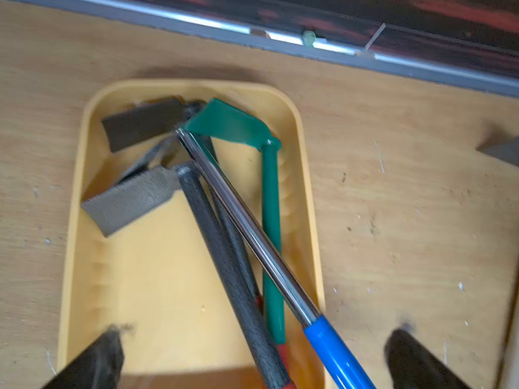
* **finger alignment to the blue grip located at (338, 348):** Right: 82 mm, then down: 155 mm
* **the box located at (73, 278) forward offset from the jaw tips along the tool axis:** 136 mm
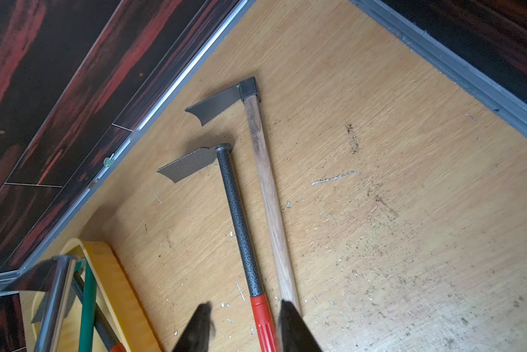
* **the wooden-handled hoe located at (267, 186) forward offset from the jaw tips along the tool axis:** 243 mm
